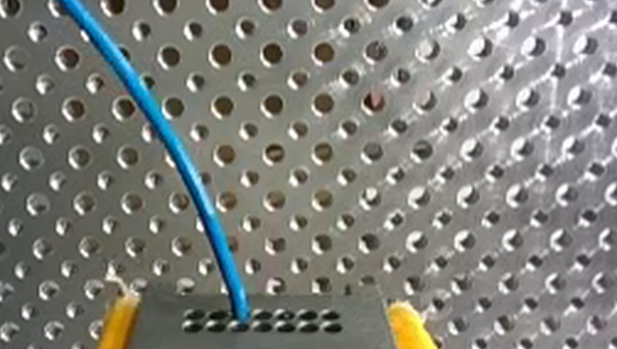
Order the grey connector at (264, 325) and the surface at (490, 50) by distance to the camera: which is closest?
The closer one is the grey connector at (264, 325).
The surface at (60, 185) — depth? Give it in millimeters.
Its depth is about 306 millimeters.
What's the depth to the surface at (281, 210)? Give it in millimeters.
I'd estimate 311 millimeters.
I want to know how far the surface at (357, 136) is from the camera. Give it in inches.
The depth is 11.9 inches.
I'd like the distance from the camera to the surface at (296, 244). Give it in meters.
Somewhere near 0.316 meters.
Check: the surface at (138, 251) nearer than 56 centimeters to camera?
Yes.
